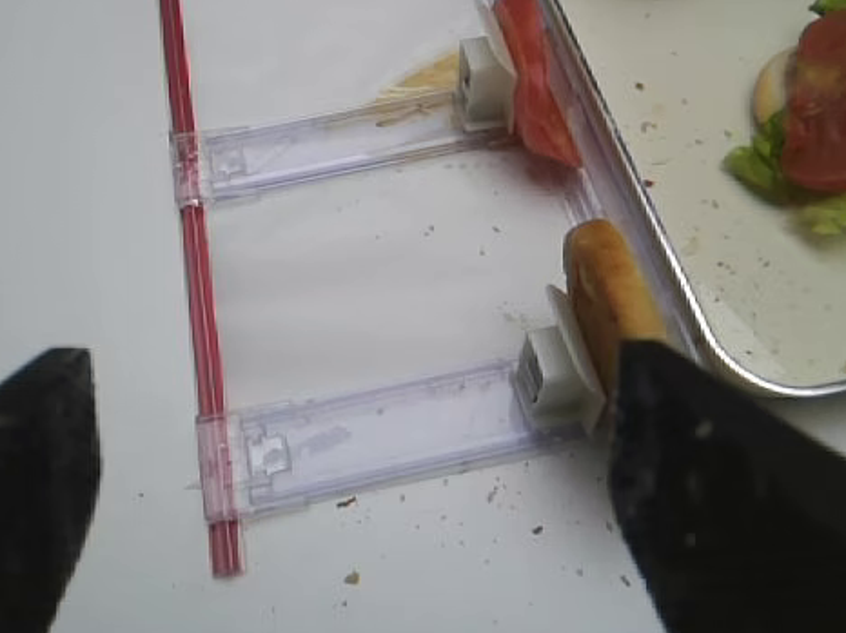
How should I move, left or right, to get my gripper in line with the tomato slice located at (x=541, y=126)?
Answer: right
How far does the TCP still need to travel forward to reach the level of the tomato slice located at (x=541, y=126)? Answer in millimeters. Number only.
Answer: 243
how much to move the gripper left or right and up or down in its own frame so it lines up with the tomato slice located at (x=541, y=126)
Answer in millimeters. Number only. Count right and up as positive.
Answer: (80, -33)
